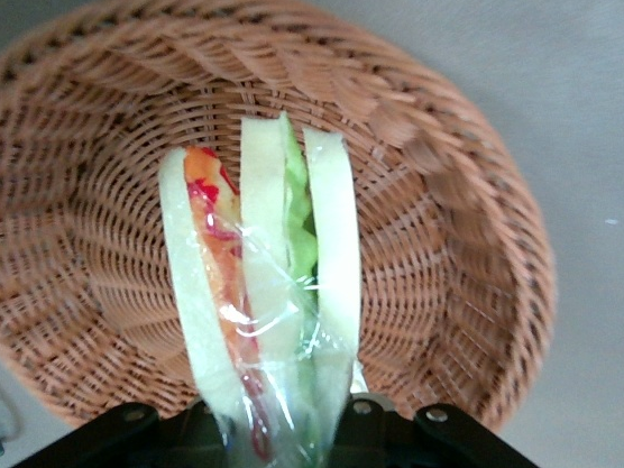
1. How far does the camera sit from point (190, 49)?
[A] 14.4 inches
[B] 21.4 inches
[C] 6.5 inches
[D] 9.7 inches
[C]
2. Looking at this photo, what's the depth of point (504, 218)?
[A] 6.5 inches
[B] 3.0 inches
[A]
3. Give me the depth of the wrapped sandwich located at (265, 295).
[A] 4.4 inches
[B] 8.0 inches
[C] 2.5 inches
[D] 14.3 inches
[A]
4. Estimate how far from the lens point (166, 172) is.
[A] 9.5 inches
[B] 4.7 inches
[B]
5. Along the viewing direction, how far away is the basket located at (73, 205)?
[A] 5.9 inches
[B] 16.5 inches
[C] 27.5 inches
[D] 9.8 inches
[D]
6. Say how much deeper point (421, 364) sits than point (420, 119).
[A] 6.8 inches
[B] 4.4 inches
[B]
